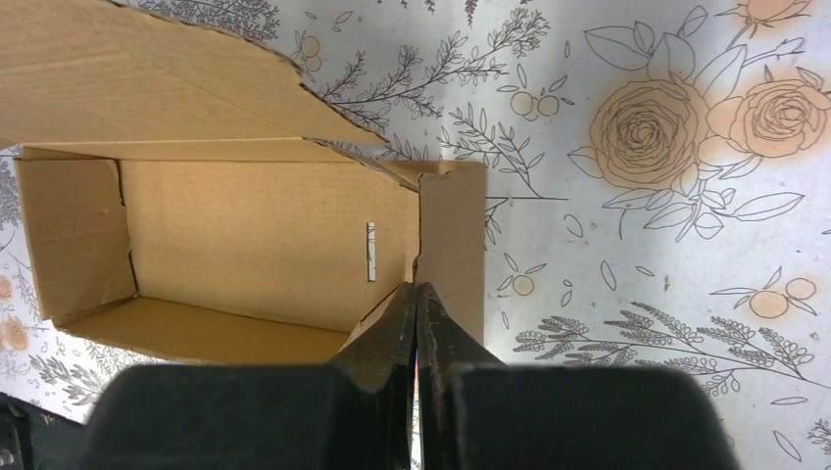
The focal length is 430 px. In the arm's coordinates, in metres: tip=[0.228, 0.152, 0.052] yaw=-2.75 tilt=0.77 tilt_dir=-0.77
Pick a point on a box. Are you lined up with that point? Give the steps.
Box: at (200, 205)
Where the gripper would land if it went straight down: (457, 261)
Error right in the picture ~ -0.151 m
Error up in the picture ~ 0.023 m
Picture right, in the arm's axes = (cos(yaw), sin(yaw)) = (cos(-2.75), sin(-2.75)) = (-0.924, -0.382)
Picture up, in the arm's axes = (-sin(yaw), cos(yaw)) = (0.382, -0.924)
Move = error right * picture right + error up * picture up = -0.151 * (-0.924, -0.382) + 0.023 * (0.382, -0.924) = (0.148, 0.036) m
Goal = tip + move = (0.228, 0.152) + (0.148, 0.036) = (0.376, 0.188) m
Distance to move = sqrt(0.148**2 + 0.036**2) = 0.152 m
Lined up (within 0.02 m)? 0.152 >= 0.02, so no
